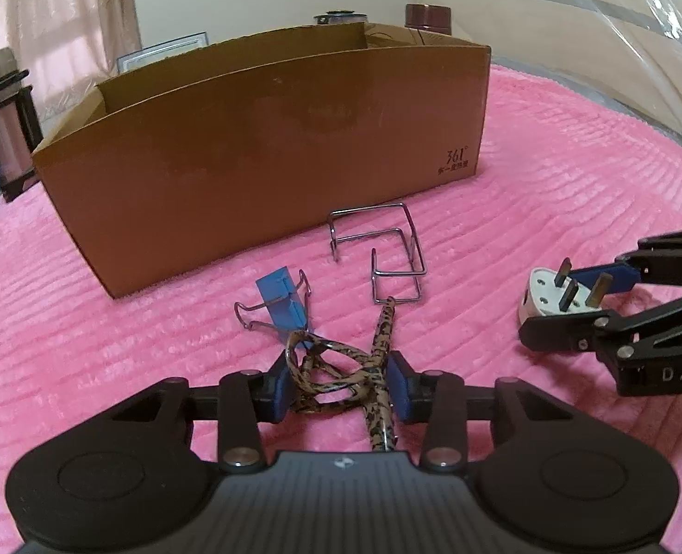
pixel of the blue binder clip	(280, 299)
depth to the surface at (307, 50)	14in
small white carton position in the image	Small white carton not found
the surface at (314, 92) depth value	7in
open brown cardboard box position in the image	(259, 164)
